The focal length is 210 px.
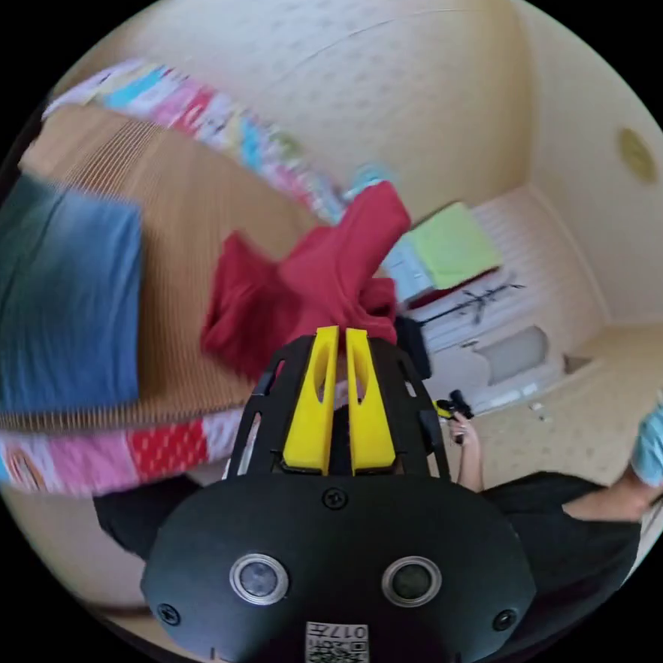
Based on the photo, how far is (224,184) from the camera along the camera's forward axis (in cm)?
47.7

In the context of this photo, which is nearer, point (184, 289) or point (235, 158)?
point (184, 289)

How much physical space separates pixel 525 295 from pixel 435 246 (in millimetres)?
1299

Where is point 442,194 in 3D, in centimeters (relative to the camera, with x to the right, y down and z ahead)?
(128.5, -163.4, 196.2)

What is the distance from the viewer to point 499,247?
6.744ft

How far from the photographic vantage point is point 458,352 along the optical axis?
2234 millimetres

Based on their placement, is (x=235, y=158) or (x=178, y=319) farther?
(x=235, y=158)

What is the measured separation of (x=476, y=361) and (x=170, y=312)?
270.3 cm

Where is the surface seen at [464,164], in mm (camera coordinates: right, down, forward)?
(1411, -1832, 1553)

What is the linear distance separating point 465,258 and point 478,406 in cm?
177.9

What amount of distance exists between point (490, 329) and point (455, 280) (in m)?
0.722

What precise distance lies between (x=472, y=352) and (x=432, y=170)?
6.849 ft

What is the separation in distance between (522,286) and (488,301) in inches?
20.43

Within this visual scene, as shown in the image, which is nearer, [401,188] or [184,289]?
[184,289]

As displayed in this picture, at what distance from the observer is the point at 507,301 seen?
6.428ft

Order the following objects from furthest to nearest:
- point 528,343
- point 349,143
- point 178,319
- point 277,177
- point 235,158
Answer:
1. point 528,343
2. point 349,143
3. point 277,177
4. point 235,158
5. point 178,319

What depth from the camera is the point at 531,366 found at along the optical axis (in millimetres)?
1757

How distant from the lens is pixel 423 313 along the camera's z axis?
99.42 inches

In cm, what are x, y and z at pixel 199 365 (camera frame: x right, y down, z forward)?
(-19.3, 4.9, 27.3)

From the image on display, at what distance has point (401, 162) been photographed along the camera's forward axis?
4.903 feet

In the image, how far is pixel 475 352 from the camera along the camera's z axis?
6.945 feet

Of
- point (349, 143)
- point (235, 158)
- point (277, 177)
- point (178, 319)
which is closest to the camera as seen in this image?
point (178, 319)

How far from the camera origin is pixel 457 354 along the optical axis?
223.8cm
